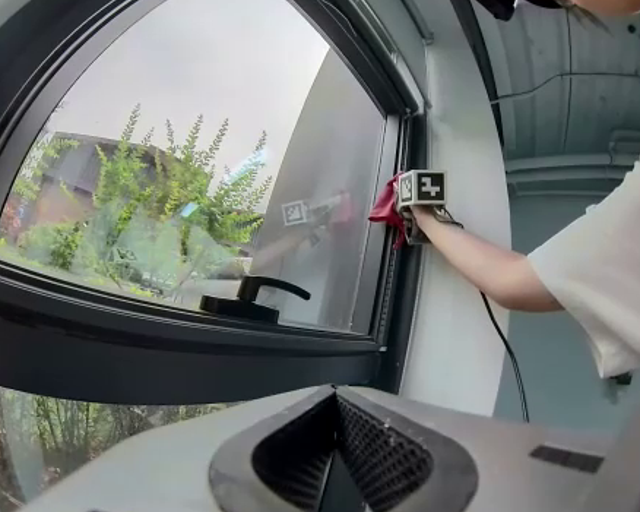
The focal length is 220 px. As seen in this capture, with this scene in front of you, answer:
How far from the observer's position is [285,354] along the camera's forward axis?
0.288 meters

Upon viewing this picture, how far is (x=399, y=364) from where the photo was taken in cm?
46.7

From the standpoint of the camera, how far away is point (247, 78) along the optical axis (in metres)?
0.381

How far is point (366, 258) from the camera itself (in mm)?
570

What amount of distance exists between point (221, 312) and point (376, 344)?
35.3 centimetres

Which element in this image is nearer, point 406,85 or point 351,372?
point 351,372

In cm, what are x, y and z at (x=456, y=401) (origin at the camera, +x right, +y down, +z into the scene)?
(30.2, 31.9, 37.4)

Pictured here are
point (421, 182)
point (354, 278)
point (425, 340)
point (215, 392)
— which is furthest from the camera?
point (354, 278)

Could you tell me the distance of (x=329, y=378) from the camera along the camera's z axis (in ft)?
1.173

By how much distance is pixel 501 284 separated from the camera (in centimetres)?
29.4

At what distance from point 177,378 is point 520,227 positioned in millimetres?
2304

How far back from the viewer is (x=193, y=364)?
19.9 cm

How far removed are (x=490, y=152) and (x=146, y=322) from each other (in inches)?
31.50

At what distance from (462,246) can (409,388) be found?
0.359m

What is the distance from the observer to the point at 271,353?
0.272m

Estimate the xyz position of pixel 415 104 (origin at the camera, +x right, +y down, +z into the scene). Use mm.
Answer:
(315, -523, 641)

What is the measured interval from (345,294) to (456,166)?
498 mm

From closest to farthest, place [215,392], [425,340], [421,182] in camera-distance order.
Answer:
1. [215,392]
2. [421,182]
3. [425,340]

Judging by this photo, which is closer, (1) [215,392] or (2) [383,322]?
(1) [215,392]

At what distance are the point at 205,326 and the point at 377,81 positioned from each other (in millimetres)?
766

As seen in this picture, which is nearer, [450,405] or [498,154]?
[450,405]

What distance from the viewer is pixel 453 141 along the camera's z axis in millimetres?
591

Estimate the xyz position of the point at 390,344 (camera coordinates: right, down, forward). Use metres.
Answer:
(0.172, 0.215, 0.492)
